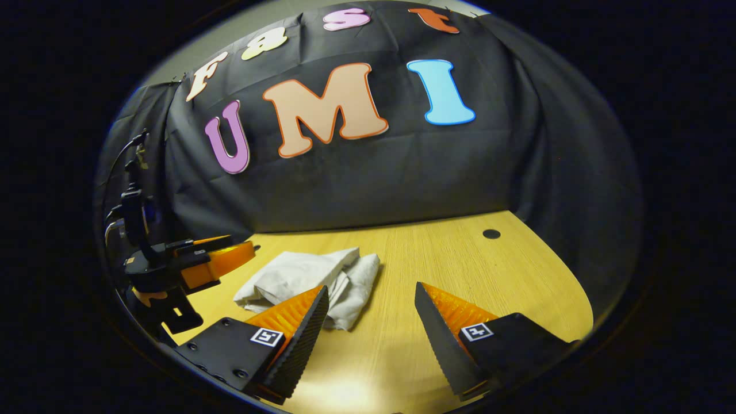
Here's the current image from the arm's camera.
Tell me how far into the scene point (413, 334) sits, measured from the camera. ~23.7 centimeters
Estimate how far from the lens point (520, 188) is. ~49.3 centimeters
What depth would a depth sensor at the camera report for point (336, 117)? ~48.2 centimeters
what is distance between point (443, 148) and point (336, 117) ~33.8 centimeters
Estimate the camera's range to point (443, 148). ~49.1 centimeters
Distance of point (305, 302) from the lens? ~11.1 centimeters
